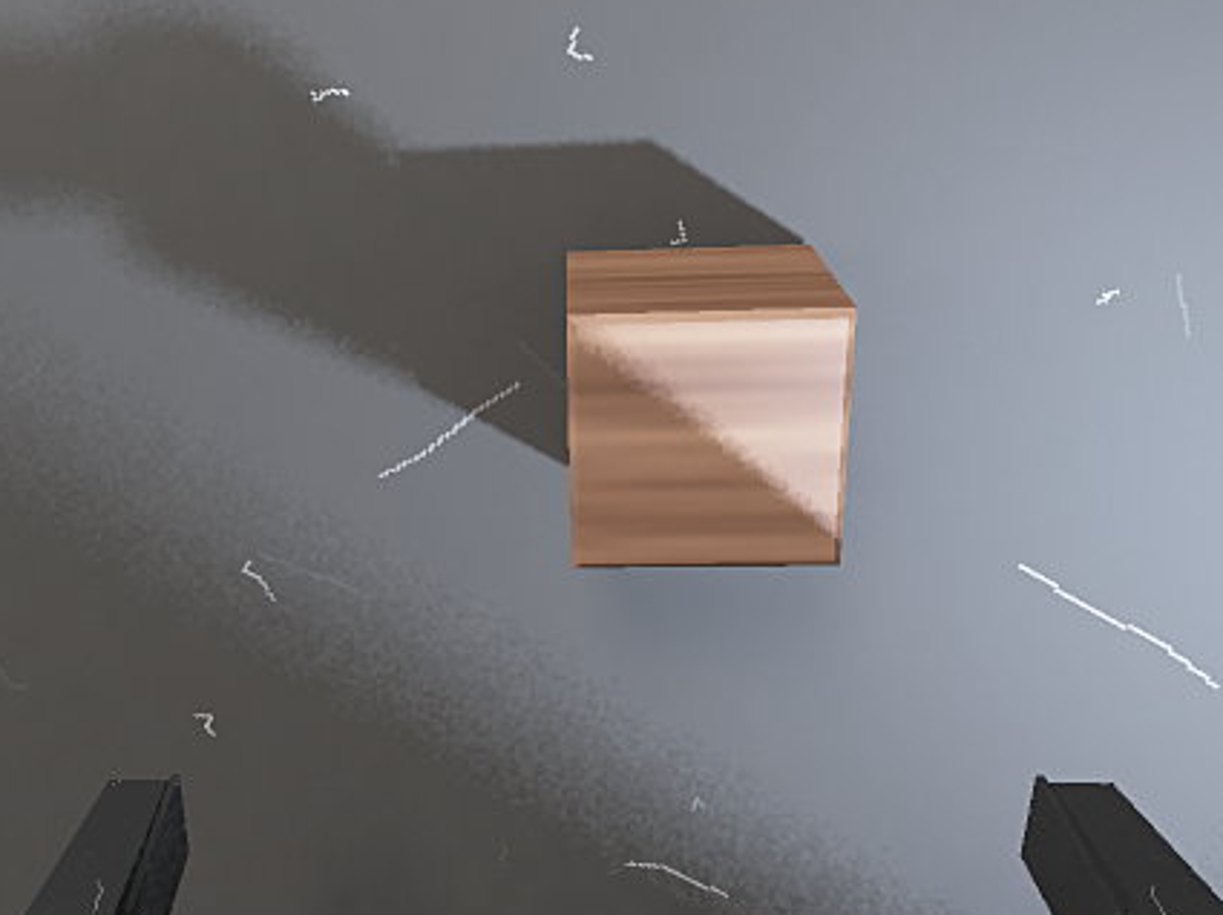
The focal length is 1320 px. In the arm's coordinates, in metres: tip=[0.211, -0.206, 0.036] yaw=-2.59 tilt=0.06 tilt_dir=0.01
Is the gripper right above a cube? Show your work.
Cube: pixel (706, 407)
Spot straight below the gripper: (592, 583)
Offset right in the image ≈ 0.010 m
Offset up in the image ≈ 0.035 m
Image right, in the arm's axes = (cos(yaw), sin(yaw)) = (cos(-2.59), sin(-2.59)) = (-0.852, -0.524)
Image up, in the arm's axes = (-sin(yaw), cos(yaw)) = (0.524, -0.852)
Move = offset right × image right + offset up × image up = 0.010 × (-0.852, -0.524) + 0.035 × (0.524, -0.852) = (0.010, -0.035) m
New position = tip + move = (0.211, -0.206) + (0.010, -0.035) = (0.221, -0.241) m
Length of the move = √(0.010² + (-0.035)²) = 0.036 m
Lined up (within 0.02 m)? 0.036 ≥ 0.02, so no
